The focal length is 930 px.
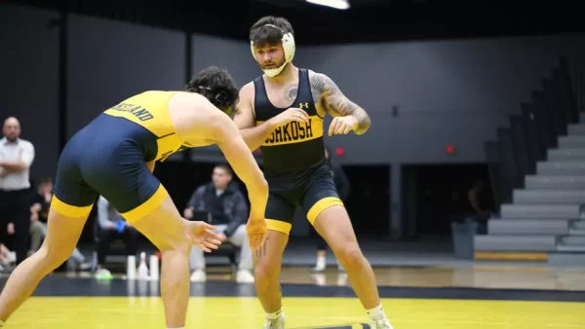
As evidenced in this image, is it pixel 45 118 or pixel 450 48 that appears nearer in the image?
pixel 45 118

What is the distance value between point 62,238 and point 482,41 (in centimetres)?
1686

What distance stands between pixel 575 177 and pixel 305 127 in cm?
1154

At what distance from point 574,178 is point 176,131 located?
41.7 ft

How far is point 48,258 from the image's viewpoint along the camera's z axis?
430 cm

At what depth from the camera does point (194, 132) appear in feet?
13.3

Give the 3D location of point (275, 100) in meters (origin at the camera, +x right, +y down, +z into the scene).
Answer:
(-0.09, -0.35, 5.14)

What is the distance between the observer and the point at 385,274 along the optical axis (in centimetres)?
1062

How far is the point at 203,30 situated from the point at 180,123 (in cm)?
1612

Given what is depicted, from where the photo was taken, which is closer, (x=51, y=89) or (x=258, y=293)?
(x=258, y=293)

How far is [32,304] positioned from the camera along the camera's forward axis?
7.07 meters

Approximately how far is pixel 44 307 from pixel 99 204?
4.20 m

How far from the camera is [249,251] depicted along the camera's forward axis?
32.4 feet

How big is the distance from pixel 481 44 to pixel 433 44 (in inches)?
41.7

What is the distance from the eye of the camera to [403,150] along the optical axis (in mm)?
20969

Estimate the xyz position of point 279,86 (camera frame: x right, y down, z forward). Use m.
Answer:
(-0.07, -0.44, 5.18)

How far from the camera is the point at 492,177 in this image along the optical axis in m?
15.6

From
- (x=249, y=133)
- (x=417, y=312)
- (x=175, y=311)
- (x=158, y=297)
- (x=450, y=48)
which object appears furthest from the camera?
(x=450, y=48)

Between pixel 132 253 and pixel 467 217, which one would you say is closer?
pixel 132 253

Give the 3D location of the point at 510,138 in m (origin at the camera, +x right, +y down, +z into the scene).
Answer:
(3.64, -0.43, 15.57)

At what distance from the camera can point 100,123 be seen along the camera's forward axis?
13.4ft

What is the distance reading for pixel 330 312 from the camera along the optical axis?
6453 millimetres

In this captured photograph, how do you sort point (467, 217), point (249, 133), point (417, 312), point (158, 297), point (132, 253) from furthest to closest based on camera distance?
point (467, 217), point (132, 253), point (158, 297), point (417, 312), point (249, 133)
